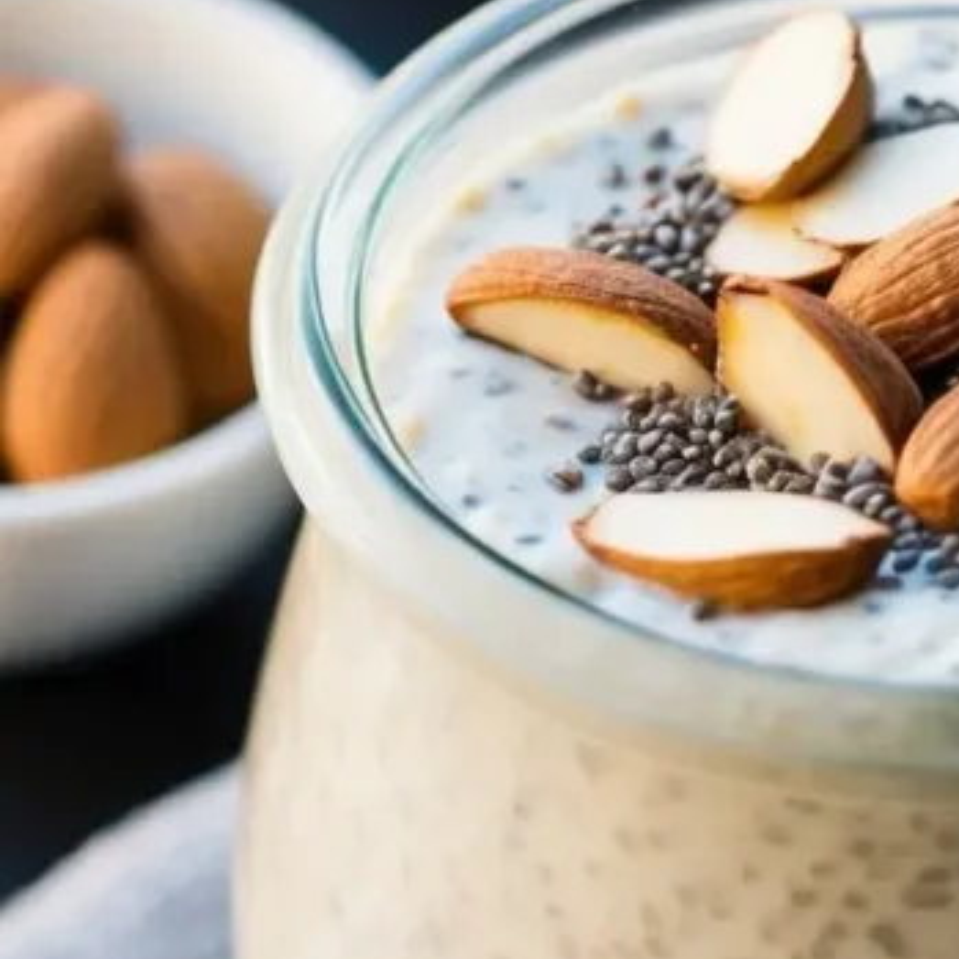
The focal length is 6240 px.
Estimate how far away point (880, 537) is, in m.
0.362
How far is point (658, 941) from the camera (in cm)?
36.3
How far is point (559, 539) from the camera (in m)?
0.368
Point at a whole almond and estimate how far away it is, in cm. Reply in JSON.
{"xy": [201, 265], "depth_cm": 50.3}
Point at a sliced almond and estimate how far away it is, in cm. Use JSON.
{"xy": [737, 548], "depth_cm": 36.1}
